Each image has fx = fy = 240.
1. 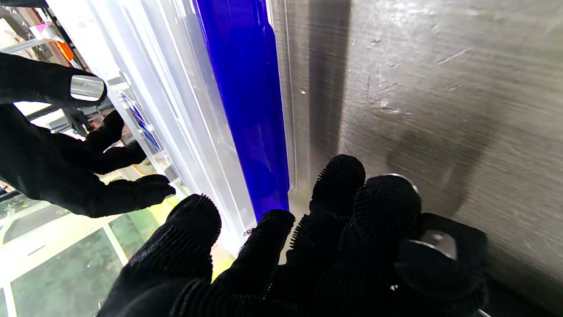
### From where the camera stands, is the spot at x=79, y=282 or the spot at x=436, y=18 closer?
the spot at x=436, y=18

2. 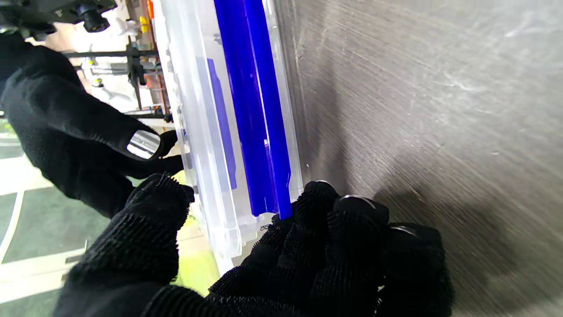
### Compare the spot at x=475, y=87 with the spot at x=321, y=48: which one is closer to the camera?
the spot at x=475, y=87

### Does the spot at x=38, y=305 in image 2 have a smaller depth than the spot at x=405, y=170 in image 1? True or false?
false

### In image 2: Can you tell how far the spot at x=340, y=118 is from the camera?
13 cm

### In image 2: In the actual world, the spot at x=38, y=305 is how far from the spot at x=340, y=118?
57 cm

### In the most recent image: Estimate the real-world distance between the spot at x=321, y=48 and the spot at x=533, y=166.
10 cm

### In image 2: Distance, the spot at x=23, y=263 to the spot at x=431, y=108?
67 cm

